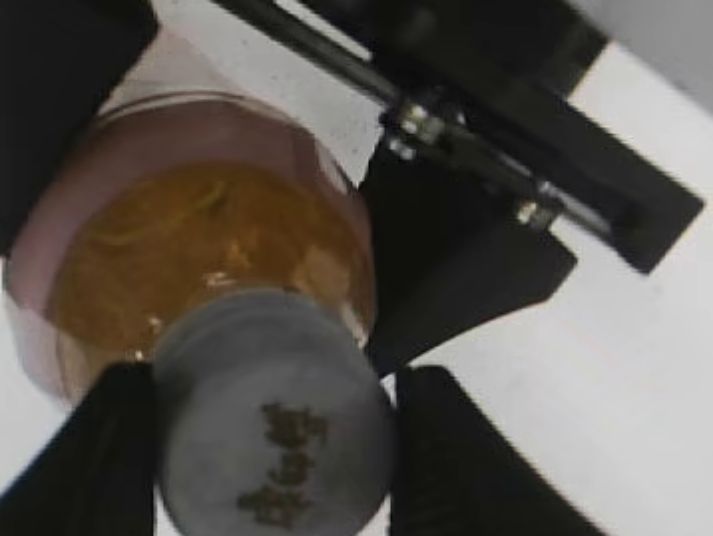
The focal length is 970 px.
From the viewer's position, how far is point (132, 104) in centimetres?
15.8

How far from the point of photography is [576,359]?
0.391 meters

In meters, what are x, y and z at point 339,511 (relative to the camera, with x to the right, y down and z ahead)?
(-0.002, 0.028, 0.112)

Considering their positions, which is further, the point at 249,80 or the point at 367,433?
the point at 249,80

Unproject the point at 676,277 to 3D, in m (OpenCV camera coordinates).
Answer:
(0.124, 0.004, 0.392)

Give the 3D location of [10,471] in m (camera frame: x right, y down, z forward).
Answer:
(-0.119, 0.070, 0.332)

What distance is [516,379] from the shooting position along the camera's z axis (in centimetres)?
38.5

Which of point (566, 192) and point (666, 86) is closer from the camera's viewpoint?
point (566, 192)

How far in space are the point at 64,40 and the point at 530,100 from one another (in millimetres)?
68

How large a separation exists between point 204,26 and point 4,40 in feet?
0.593

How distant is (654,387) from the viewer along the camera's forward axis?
406 mm

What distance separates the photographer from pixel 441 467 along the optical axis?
95 mm

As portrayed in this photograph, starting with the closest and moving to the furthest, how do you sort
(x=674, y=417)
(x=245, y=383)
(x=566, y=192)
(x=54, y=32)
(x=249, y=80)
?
(x=245, y=383) → (x=54, y=32) → (x=566, y=192) → (x=249, y=80) → (x=674, y=417)

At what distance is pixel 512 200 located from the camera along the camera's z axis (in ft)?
0.561

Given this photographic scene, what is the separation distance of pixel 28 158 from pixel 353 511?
0.240 feet

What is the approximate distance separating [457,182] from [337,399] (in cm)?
8.0

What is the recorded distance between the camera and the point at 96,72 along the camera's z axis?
0.446ft

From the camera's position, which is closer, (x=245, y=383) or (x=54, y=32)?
(x=245, y=383)

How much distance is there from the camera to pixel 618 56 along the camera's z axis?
13.92 inches

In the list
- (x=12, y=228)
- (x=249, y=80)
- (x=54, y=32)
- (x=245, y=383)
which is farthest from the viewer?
(x=249, y=80)

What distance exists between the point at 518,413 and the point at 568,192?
0.735ft

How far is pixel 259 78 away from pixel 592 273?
15.1 cm

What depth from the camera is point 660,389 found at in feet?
1.336
